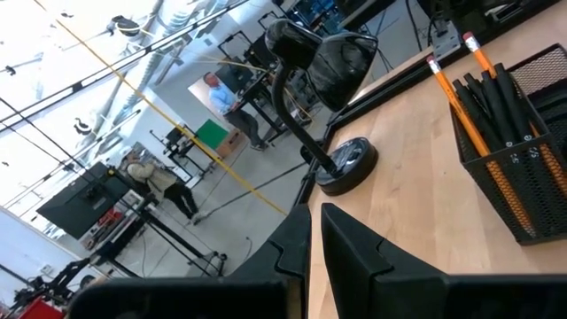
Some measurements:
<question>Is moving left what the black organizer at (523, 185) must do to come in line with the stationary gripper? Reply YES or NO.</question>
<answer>YES</answer>
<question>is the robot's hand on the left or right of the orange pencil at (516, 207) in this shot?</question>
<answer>left</answer>
